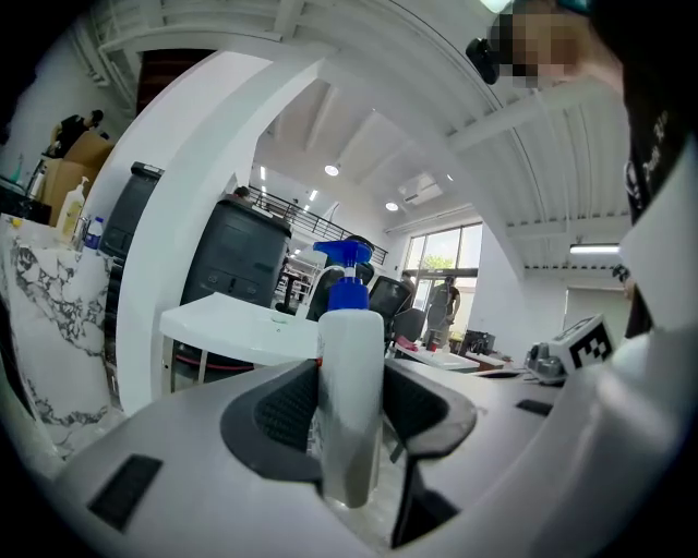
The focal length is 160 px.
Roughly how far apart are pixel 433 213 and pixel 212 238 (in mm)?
6676

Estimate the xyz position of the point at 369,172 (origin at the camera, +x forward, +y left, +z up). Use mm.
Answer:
(5486, -765, 3980)

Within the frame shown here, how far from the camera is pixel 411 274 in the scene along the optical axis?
22.335 ft

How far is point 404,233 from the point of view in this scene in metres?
7.35

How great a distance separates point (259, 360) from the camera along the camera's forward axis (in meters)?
0.39

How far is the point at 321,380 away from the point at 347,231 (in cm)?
738.0

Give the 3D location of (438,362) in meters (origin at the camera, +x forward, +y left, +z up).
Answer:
(0.964, -0.611, -0.564)

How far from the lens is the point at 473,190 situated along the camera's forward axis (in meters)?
1.62

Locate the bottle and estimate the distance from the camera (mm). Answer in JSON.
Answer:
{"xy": [351, 381], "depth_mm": 91}

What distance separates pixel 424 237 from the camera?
22.132 feet

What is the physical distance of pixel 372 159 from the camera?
490.8 cm

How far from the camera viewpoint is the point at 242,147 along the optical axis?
25.70 inches

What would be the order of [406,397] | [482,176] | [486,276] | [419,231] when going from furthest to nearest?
[419,231], [486,276], [482,176], [406,397]

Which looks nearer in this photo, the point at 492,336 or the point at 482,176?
the point at 482,176

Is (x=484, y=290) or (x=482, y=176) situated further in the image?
(x=484, y=290)

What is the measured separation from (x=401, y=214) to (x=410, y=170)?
2400 millimetres

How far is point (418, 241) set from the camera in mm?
7010

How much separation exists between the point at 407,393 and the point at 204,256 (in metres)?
1.08
